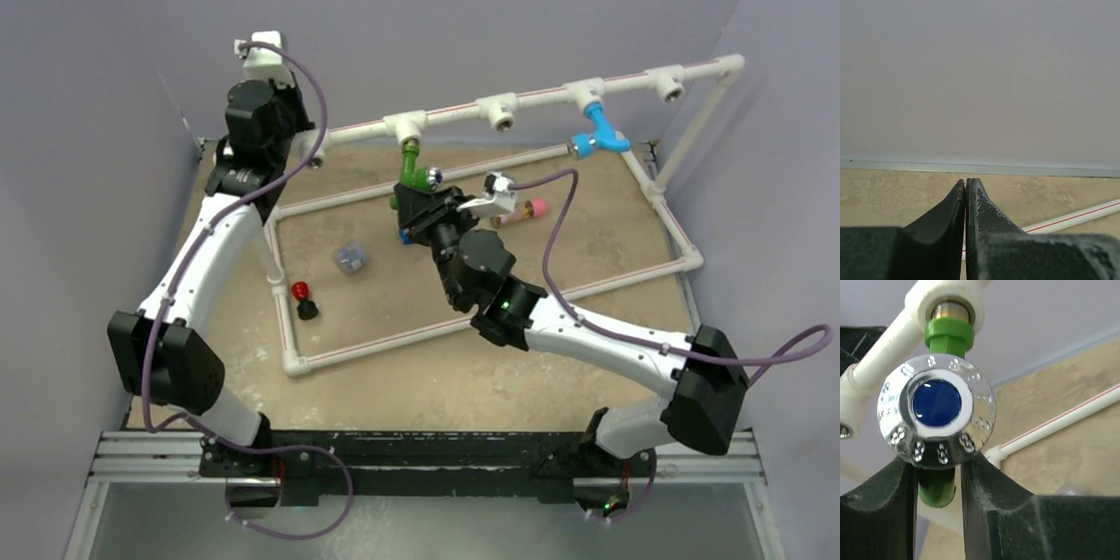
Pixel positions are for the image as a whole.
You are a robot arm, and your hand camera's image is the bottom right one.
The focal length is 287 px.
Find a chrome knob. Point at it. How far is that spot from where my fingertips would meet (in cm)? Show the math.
Where the fingertips would meet: pixel (940, 444), depth ≈ 15.0 cm
Chrome knob: pixel (936, 409), depth ≈ 9.2 cm
Ahead = object depth − fingertip depth = 9.2 − 15.0 = -5.8 cm
Right of the fingertips ≈ -0.1 cm
Down from the fingertips ≈ -1.7 cm
Total distance = √(ahead² + right² + down²) = √((-5.8)² + (-0.1)² + (-1.7)²) = 6.0 cm
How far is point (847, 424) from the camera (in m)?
0.24
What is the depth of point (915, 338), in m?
0.20
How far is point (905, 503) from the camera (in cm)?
9.0
